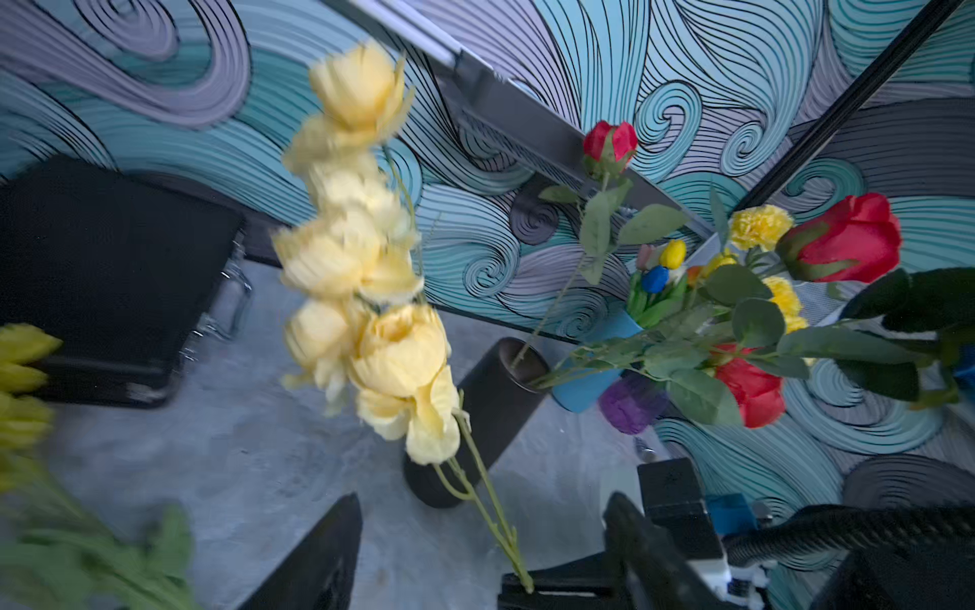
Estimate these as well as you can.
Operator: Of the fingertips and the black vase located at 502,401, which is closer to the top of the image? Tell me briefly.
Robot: The black vase located at 502,401 is nearer the top of the image than the fingertips.
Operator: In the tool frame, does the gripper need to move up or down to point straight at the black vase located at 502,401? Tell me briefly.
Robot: It's down.
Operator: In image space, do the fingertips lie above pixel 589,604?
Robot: Yep.
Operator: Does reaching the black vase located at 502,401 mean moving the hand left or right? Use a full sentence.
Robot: To line up with the black vase located at 502,401, the gripper must shift right.
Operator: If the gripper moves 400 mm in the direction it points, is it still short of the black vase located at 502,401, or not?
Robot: nope
